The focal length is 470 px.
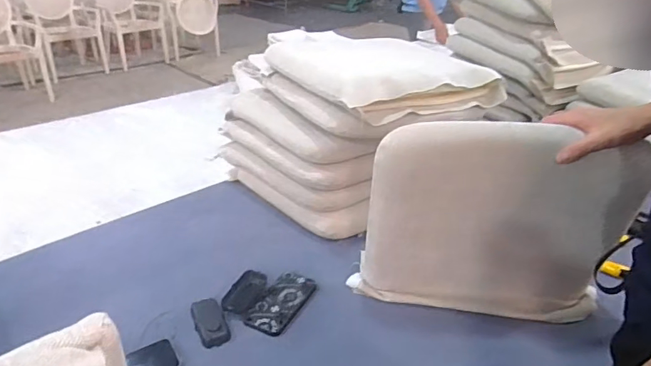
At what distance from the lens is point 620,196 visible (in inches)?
30.43

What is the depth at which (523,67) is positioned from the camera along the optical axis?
64.96 inches

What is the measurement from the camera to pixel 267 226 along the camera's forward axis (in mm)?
1193

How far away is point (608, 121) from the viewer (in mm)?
723

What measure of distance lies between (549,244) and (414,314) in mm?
286

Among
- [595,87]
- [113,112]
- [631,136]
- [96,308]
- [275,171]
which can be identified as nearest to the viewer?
[631,136]

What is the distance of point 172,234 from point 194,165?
0.796 meters

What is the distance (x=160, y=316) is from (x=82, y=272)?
251mm

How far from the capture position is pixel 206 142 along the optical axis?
209.8 cm

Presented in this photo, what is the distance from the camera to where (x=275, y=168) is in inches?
47.52

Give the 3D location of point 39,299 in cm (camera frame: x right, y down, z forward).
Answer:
(-56.1, 22.9, 93.2)

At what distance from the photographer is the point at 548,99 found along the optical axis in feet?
5.366

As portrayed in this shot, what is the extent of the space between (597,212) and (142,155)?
174.4 centimetres

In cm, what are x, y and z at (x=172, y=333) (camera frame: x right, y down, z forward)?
(-28.2, 27.6, 87.4)

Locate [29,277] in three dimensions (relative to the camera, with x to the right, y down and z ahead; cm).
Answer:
(-62.7, 20.1, 100.4)

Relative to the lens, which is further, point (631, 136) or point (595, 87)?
point (595, 87)

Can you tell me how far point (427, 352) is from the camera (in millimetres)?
854

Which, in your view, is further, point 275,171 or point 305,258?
point 275,171

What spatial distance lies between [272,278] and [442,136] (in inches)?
18.94

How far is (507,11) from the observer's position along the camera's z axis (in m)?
1.660

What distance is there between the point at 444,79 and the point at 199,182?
105.7 centimetres

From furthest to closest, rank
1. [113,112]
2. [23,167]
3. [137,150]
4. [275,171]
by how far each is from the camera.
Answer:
1. [113,112]
2. [137,150]
3. [23,167]
4. [275,171]

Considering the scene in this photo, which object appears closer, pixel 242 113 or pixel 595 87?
pixel 242 113
